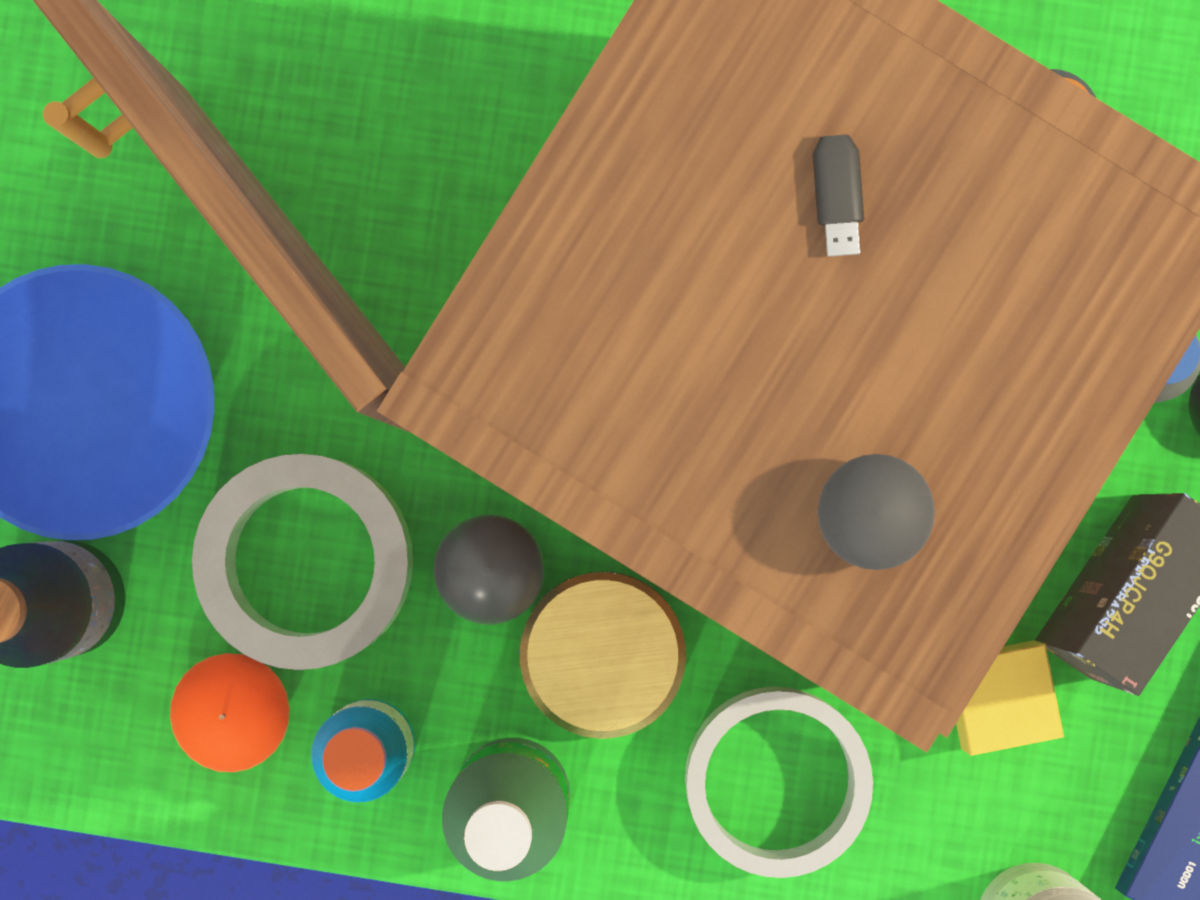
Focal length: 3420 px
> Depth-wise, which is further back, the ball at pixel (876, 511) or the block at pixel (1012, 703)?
the block
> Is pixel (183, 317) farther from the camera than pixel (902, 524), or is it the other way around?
pixel (183, 317)
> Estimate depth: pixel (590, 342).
1.28 m
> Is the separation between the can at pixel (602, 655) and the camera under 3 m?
yes
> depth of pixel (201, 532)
1.73 m
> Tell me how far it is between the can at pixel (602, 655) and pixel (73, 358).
0.32 m
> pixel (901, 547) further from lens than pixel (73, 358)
no
